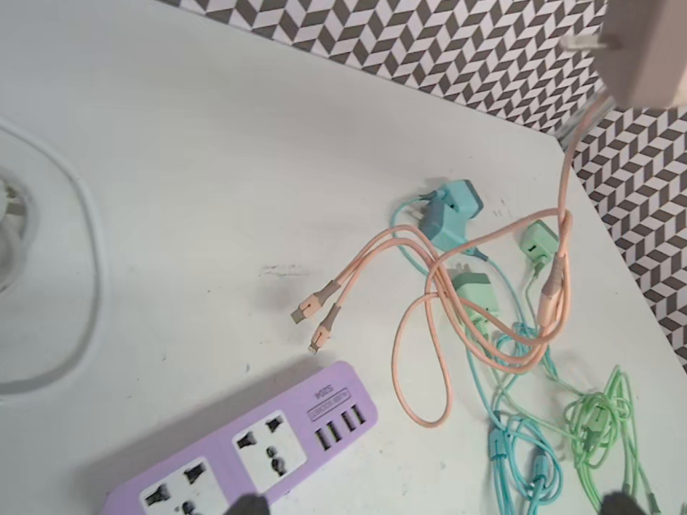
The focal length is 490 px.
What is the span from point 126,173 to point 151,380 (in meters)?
0.152

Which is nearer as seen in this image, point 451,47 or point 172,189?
point 172,189

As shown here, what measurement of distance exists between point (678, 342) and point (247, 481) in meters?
0.744

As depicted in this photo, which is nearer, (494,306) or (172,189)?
(172,189)

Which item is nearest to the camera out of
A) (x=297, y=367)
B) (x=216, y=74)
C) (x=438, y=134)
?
(x=297, y=367)

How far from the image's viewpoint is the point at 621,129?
809 mm

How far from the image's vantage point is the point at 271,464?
0.296 meters

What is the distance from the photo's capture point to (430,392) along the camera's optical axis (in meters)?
0.417

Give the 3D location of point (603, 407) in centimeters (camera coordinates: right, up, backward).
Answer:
(24.7, -13.2, -43.0)

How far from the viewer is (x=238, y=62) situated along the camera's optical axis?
52.6 cm

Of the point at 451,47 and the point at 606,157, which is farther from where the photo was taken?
the point at 606,157

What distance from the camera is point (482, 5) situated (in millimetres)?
622

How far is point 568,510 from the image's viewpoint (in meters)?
0.420

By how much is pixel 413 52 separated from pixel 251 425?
0.528m

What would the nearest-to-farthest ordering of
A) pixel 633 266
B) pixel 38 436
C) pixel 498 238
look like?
1. pixel 38 436
2. pixel 498 238
3. pixel 633 266

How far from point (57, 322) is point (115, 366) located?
4.0 cm

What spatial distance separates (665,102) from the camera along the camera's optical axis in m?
0.120

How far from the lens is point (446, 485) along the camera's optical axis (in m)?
0.377

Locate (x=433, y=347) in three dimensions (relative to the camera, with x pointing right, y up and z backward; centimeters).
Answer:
(8.8, -7.8, -44.6)

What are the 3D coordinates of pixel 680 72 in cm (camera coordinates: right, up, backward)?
(8.8, 4.6, -11.3)

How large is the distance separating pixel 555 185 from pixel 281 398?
0.601 meters

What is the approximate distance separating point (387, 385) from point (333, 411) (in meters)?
0.081

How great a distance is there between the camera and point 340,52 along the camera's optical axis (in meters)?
0.637
